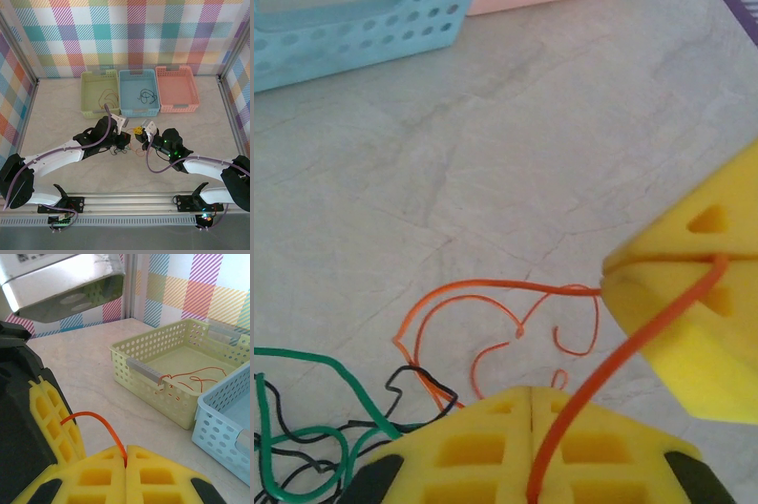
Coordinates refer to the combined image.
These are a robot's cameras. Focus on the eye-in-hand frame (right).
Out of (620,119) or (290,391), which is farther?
(620,119)

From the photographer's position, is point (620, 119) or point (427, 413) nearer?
point (427, 413)

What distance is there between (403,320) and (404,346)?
0.048 ft

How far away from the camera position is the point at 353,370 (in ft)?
0.690

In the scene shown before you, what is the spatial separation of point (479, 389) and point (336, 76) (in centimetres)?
21.0

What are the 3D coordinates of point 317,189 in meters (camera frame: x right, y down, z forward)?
(-0.105, -0.035, 0.235)

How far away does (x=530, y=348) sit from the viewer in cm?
24.9

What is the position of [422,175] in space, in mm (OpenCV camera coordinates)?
(-52, -47, 261)

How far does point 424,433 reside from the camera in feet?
0.232

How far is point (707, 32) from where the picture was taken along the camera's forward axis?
0.451 meters

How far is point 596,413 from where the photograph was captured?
75 millimetres

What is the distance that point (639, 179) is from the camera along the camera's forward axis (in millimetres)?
332

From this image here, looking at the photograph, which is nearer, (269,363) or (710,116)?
(269,363)

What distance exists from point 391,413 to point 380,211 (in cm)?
11.1

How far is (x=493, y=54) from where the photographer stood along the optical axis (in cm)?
31.7

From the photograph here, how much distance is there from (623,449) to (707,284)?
1.21 inches

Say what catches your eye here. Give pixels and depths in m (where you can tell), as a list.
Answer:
- green cable (304,357)
- thin orange cable (660,320)
- desk (513,157): 0.292 m

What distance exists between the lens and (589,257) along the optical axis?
287 millimetres
